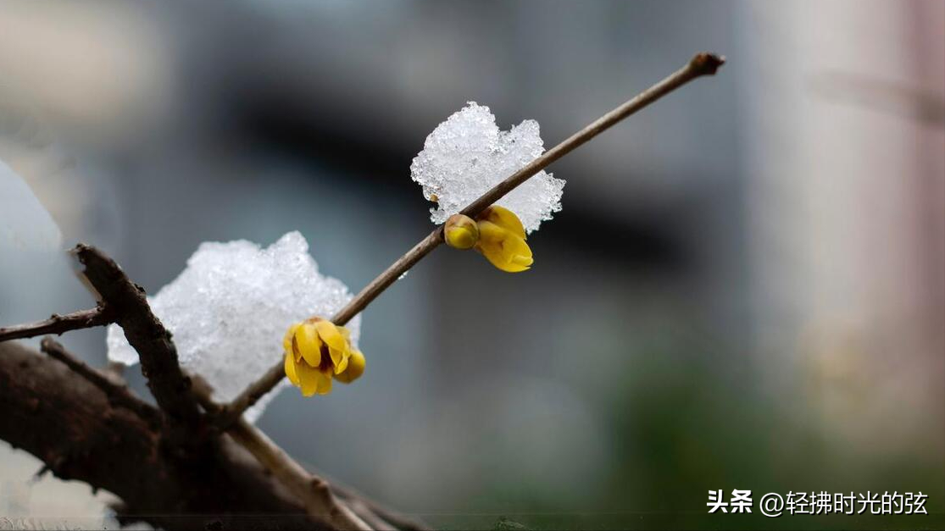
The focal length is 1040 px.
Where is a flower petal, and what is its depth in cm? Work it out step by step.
Position in the image: (503, 247)
Edges: (479, 229), (528, 267)
Size in the image = sqrt((528 - 479)^2 + (267 - 229)^2) = 62 px
Actual size ≈ 1.2 cm
Depth = focal length * actual size / size in the image = 1040 * 1.2 / 62 = 20.1 cm
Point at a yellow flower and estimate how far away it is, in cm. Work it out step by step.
Position in the image: (320, 356)
Edges: (284, 338), (360, 375)
Size in the image = sqrt((360 - 284)^2 + (375 - 338)^2) = 85 px
Actual size ≈ 1.8 cm
Depth = focal length * actual size / size in the image = 1040 * 1.8 / 85 = 22.0 cm
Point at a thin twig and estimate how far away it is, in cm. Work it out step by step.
Position in the image: (477, 208)
Edges: (216, 419), (704, 53)
Size in the image = sqrt((704 - 216)^2 + (419 - 53)^2) = 610 px
Actual size ≈ 11.8 cm
Depth = focal length * actual size / size in the image = 1040 * 11.8 / 610 = 20.1 cm
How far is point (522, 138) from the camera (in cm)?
21.5
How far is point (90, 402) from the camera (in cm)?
26.4
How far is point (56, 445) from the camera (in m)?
0.263
